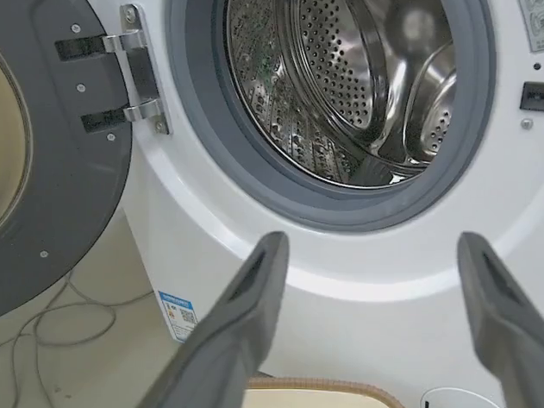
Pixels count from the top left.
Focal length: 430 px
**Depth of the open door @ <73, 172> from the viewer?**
It's 50.8 cm away.

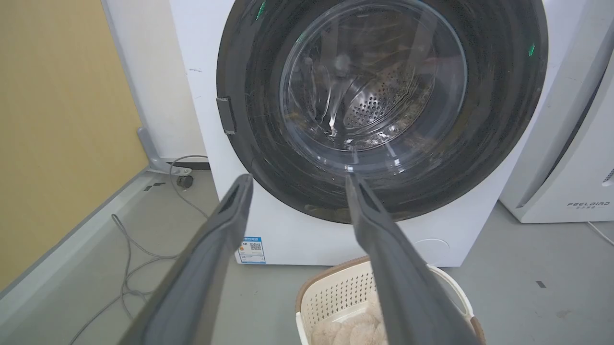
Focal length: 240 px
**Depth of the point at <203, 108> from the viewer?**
It's 40.9 cm away.

